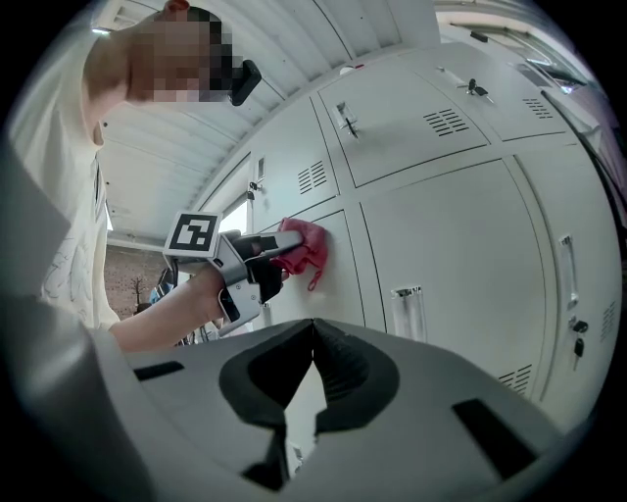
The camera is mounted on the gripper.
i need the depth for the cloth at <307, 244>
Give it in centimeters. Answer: Roughly 24.2 centimeters from the viewpoint.
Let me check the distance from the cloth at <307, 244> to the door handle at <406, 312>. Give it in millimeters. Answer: My estimate is 182 millimeters.
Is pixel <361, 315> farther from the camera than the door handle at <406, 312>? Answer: Yes
